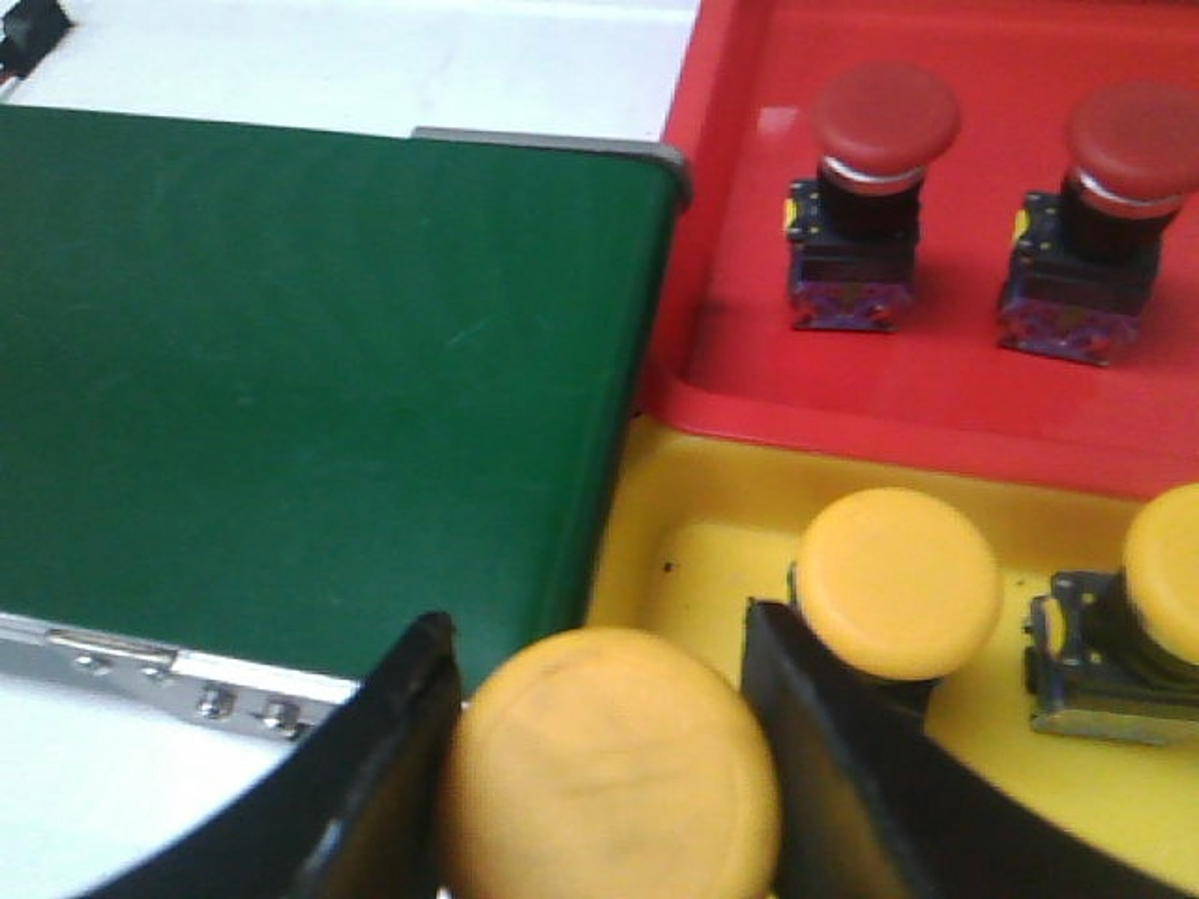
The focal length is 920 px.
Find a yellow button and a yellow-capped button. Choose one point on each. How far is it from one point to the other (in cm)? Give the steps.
Yellow button: at (896, 572), depth: about 17.7 cm
Yellow-capped button: at (1164, 534), depth: about 18.0 cm
Offset across the image: about 5.3 cm
Depth offset = 18.0 - 17.7 = 0.3 cm
Distance = sqrt(offset across the image^2 + depth offset^2) = sqrt(5.3^2 + 0.3^2) = 5.3 cm
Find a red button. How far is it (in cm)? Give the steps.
Location: (885, 117)
Edges: (812, 118), (958, 118)
Span in the image = 958 - 812 = 146 px
Physical span: about 3.6 cm
Distance from the camera = focal length * physical span / span in the image = 920 * 3.6 / 146 = 22.7 cm
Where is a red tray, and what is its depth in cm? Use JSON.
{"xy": [926, 394], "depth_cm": 28.4}
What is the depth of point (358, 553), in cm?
19.5
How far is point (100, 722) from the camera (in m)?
0.251
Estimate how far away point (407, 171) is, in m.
0.252
